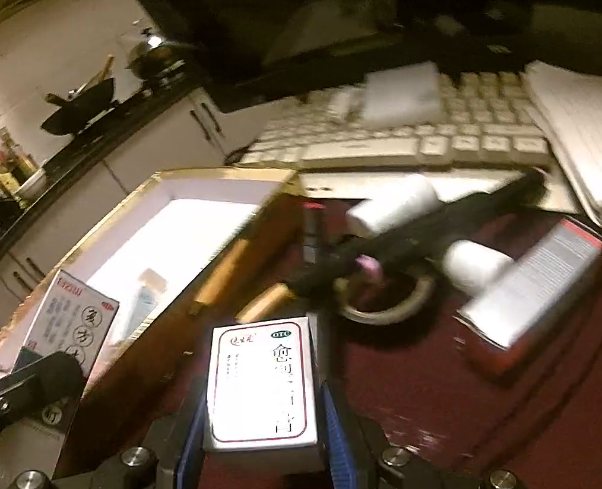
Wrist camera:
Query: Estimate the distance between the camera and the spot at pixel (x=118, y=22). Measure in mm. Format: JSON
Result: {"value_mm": 1273}
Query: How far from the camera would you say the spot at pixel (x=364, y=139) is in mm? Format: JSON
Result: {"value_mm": 294}
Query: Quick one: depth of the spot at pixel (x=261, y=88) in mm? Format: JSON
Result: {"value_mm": 411}
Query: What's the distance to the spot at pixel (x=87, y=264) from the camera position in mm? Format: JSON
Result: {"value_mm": 358}
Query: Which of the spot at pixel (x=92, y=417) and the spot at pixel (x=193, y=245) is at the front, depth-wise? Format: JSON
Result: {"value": "spot at pixel (x=92, y=417)"}
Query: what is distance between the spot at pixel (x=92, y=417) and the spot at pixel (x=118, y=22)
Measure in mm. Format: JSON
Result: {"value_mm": 1707}
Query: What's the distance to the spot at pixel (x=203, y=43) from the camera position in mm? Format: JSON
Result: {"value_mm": 381}
